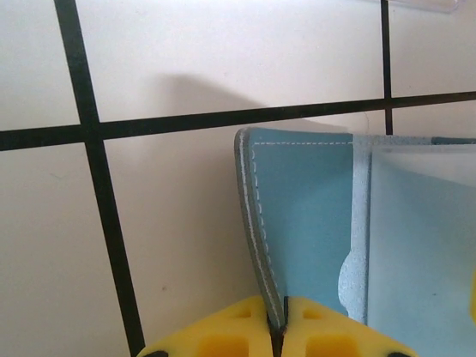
1. Up or down, and how much, to bring the fingers in line with the pale card near column 446, row 232 in the wrist camera picture (centimetres)?
up 1.2
2. Need to know: does aligning with the pale card near column 446, row 232 require a leftward move of the jaws? Reply YES or NO.
NO
3. How far forward along the gripper's pointing direction does the pale card near column 446, row 232 sit relative to the gripper's fingertips (centimetres)?
2.4
